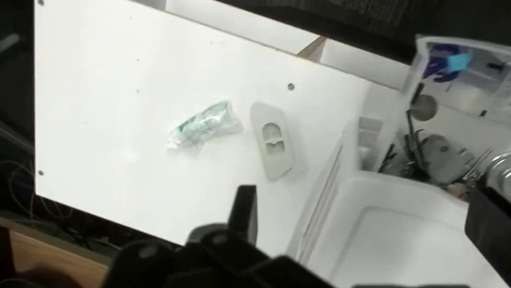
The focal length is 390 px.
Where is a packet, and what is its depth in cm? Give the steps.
Location: (206, 123)
Opposite edges: (172, 135), (235, 115)
Size in pixels = √((235 - 172)² + (135 - 115)²) = 66 px
Real size ≈ 8.2 cm
Depth = focal length × real size / size in pixels = 390 × 8.2 / 66 = 48.5 cm
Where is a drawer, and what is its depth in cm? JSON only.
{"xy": [462, 128], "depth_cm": 30.3}
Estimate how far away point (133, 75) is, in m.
0.452
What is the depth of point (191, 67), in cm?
43.7
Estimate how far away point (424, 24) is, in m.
1.087
